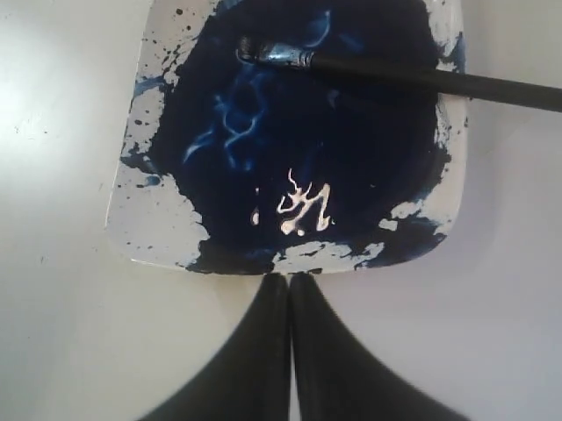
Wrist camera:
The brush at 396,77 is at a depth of 26.0 cm.
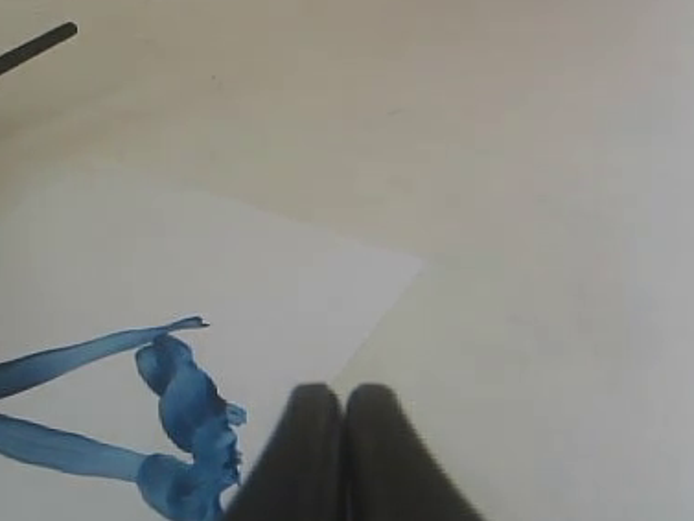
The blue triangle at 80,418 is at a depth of 34.1 cm.
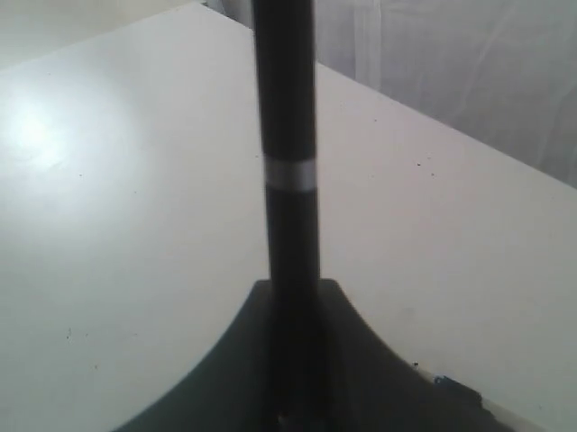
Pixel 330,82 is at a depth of 65.2 cm.
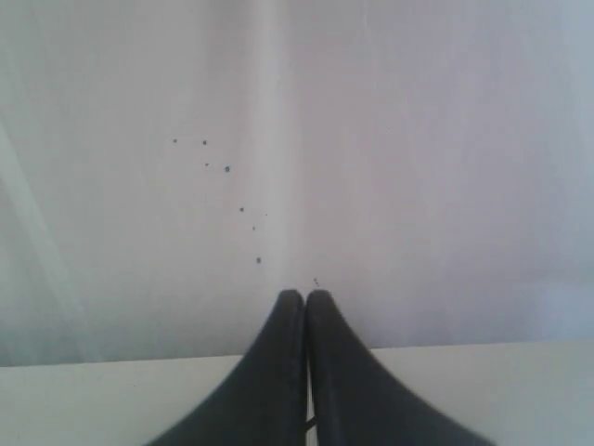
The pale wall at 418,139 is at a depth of 75.6 cm.
